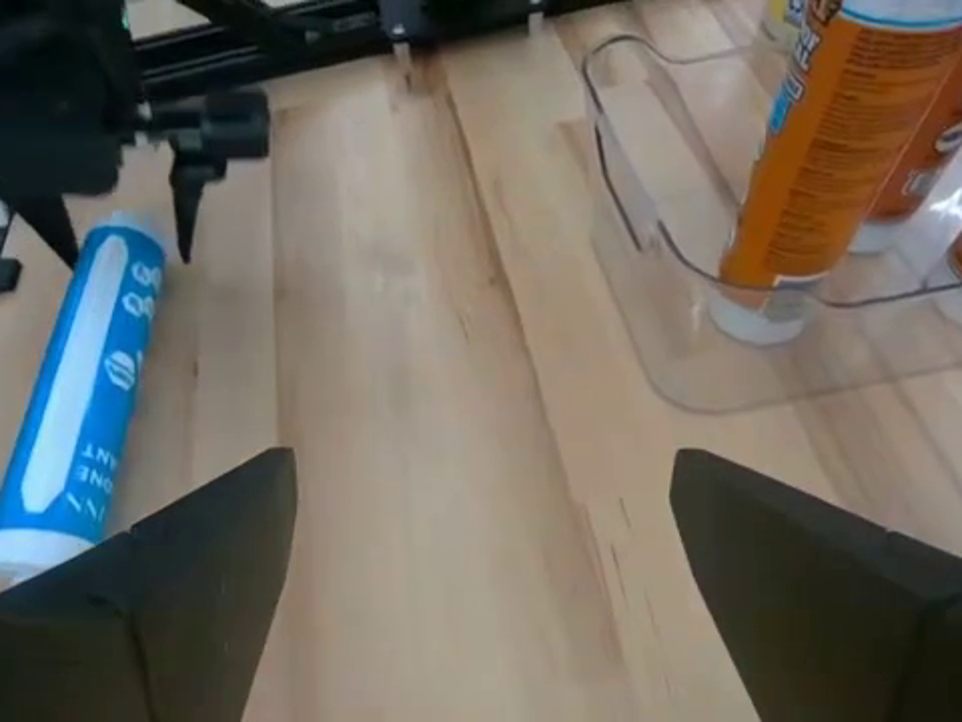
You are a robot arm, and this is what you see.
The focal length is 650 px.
| the blue tube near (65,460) fingertip range | 263 mm |
| the tray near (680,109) in-plane TCP correction | Right by 161 mm, up by 64 mm |
| forward gap from the gripper tips along the tool axis to the label near (870,67) | 134 mm |
| the label near (870,67) horizontal offset from tool tip | Right by 133 mm |
| gripper-frame vertical shift to the label near (870,67) | Up by 73 mm |
| fingertip approach offset of the tray | 379 mm |
